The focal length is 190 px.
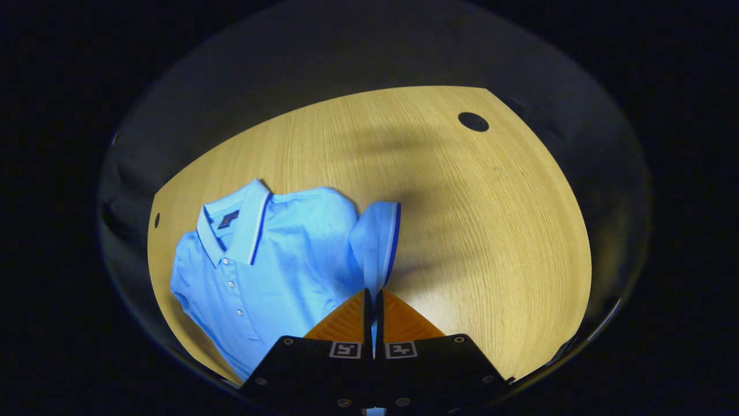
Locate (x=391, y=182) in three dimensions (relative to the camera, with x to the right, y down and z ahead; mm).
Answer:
(25, -40, 211)

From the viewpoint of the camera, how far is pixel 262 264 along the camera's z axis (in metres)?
0.184

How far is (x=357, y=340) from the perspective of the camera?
2.95 inches

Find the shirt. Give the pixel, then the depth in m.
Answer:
(271, 260), 0.187 m

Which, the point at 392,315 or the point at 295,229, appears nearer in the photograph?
the point at 392,315

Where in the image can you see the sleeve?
(378, 242)

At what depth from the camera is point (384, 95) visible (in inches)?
11.12

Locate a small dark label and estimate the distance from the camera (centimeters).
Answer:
(227, 219), 20.8 centimeters

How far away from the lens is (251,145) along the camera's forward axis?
27.9cm

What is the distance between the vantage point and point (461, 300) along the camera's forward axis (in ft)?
0.497

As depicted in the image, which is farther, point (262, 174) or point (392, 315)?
point (262, 174)

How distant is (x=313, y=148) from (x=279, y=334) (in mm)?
286

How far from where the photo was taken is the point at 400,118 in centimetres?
25.2

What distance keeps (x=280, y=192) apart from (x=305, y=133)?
124 mm

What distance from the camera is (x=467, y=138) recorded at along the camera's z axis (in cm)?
22.4

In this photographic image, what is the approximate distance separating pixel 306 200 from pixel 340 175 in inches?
2.14

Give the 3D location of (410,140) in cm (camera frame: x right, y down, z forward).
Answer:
(5.5, -11.3, 23.3)

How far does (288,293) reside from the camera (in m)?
0.171

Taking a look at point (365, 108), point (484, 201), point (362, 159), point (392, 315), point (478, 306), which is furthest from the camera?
point (365, 108)

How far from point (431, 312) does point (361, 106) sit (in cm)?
35.4
